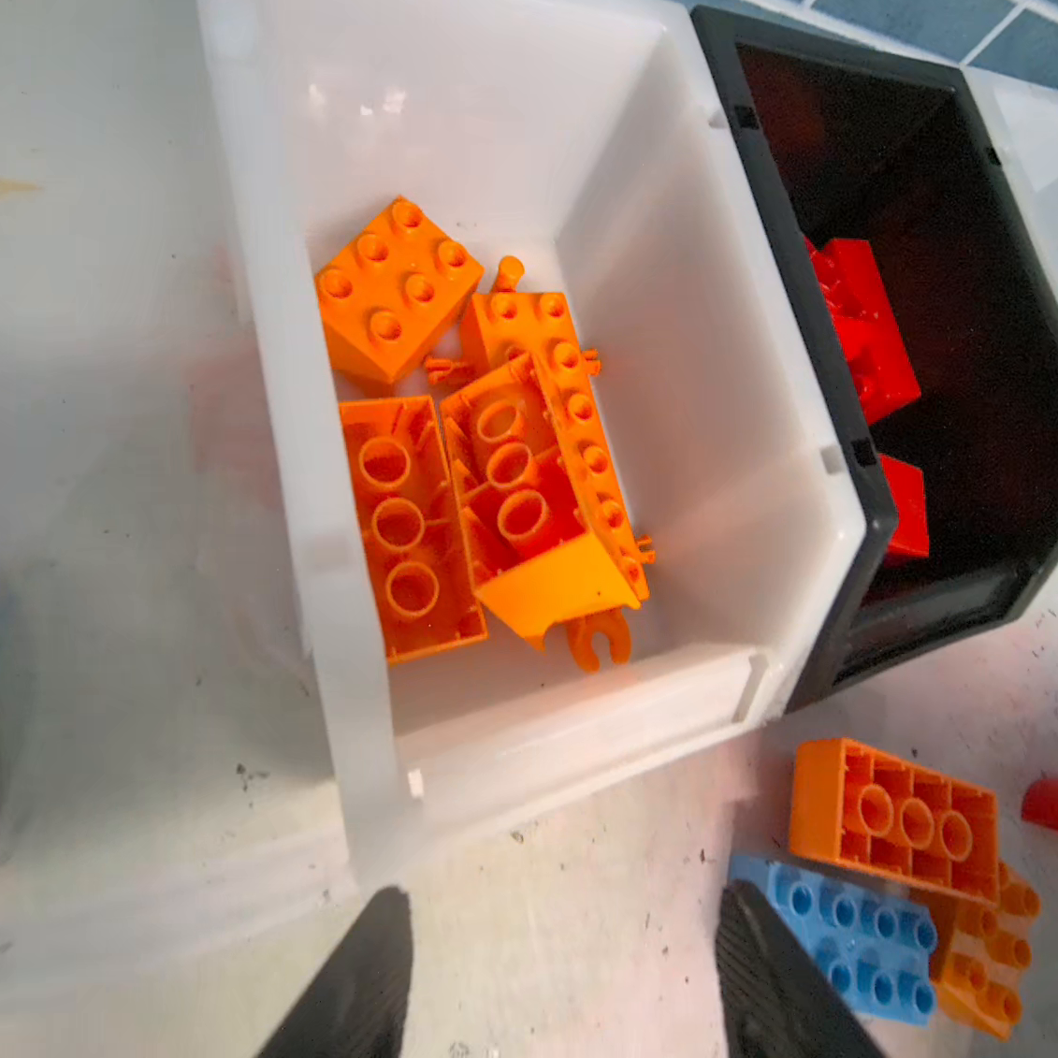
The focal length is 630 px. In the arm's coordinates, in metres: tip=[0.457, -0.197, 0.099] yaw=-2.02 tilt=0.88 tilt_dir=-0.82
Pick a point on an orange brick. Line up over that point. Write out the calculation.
Orange brick: pixel (431, 615)
Where the gripper would land: (471, 852)
Gap right in the picture ≈ -0.010 m
Gap up in the picture ≈ 0.052 m
Picture right, in the arm's axes = (cos(yaw), sin(yaw)) = (cos(-2.02), sin(-2.02)) = (-0.434, -0.901)
Picture up, in the arm's axes = (-sin(yaw), cos(yaw)) = (0.901, -0.434)
Move = gap right × picture right + gap up × picture up = -0.010 × (-0.434, -0.901) + 0.052 × (0.901, -0.434) = (0.051, -0.014) m
Goal = tip + move = (0.457, -0.197) + (0.051, -0.014) = (0.508, -0.211) m
Distance to move = √(0.051² + (-0.014)²) = 0.053 m
Already lined up (within 0.02 m)? 0.053 ≥ 0.02, so no
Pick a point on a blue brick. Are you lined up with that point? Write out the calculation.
Blue brick: pixel (862, 931)
Where the gripper would land: (471, 852)
Gap right in the picture ≈ 0.125 m
Gap up in the picture ≈ -0.027 m
Picture right, in the arm's axes = (cos(yaw), sin(yaw)) = (cos(-2.02), sin(-2.02)) = (-0.434, -0.901)
Picture up, in the arm's axes = (-sin(yaw), cos(yaw)) = (0.901, -0.434)
Move = gap right × picture right + gap up × picture up = 0.125 × (-0.434, -0.901) + (-0.027) × (0.901, -0.434) = (-0.079, -0.101) m
Goal = tip + move = (0.457, -0.197) + (-0.079, -0.101) = (0.378, -0.298) m
Distance to move = √((-0.079)² + (-0.101)²) = 0.128 m
Lined up (within 0.02 m)? 0.128 ≥ 0.02, so no
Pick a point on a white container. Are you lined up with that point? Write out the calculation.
White container: pixel (500, 93)
Where the gripper would land: (471, 852)
Gap right in the picture ≈ -0.008 m, after correcting for the viewing angle (in raw pixels, the point is right of the landing spot)
Gap up in the picture ≈ 0.176 m
Picture right, in the arm's axes = (cos(yaw), sin(yaw)) = (cos(-2.02), sin(-2.02)) = (-0.434, -0.901)
Picture up, in the arm's axes = (-sin(yaw), cos(yaw)) = (0.901, -0.434)
Move = gap right × picture right + gap up × picture up = -0.008 × (-0.434, -0.901) + 0.176 × (0.901, -0.434) = (0.162, -0.069) m
Goal = tip + move = (0.457, -0.197) + (0.162, -0.069) = (0.619, -0.266) m
Distance to move = √(0.162² + (-0.069)²) = 0.176 m
Lined up (within 0.02 m)? 0.176 ≥ 0.02, so no
